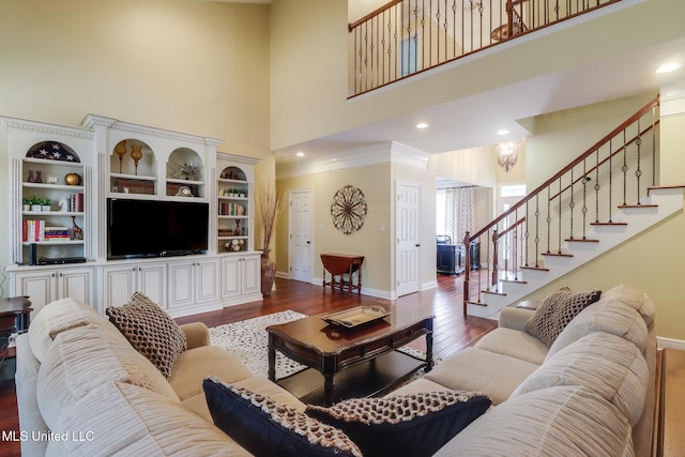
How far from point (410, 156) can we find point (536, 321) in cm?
403

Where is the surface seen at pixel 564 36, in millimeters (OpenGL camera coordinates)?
(1975, 1704, -2885)

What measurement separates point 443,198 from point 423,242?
4.45 meters

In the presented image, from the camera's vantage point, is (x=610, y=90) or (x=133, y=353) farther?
(x=610, y=90)

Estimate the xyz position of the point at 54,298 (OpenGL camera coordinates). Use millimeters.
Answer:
(-3147, -759, -3539)

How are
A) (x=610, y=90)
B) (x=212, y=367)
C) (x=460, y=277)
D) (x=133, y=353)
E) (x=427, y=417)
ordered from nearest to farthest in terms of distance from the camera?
(x=427, y=417) → (x=133, y=353) → (x=212, y=367) → (x=610, y=90) → (x=460, y=277)

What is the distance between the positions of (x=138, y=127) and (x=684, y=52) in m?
5.59

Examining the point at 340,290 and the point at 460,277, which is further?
the point at 460,277

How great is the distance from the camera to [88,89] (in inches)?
166

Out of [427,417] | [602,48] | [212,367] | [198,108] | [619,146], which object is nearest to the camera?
[427,417]

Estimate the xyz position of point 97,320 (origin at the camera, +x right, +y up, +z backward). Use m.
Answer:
(-1.04, -0.39, -1.39)

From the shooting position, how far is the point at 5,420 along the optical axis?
207 cm

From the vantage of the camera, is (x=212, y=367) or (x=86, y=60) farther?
(x=86, y=60)

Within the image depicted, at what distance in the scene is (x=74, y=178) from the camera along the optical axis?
391 centimetres

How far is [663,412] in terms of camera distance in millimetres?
973

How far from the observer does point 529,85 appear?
3168 millimetres

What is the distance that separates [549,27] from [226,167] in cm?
441

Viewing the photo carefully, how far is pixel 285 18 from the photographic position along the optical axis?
5.69 metres

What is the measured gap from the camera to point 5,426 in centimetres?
201

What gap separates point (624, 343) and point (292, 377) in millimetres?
2192

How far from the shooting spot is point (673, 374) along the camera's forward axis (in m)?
1.19

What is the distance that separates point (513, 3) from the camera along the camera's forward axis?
3.35 meters

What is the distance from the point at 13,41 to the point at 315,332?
15.7ft
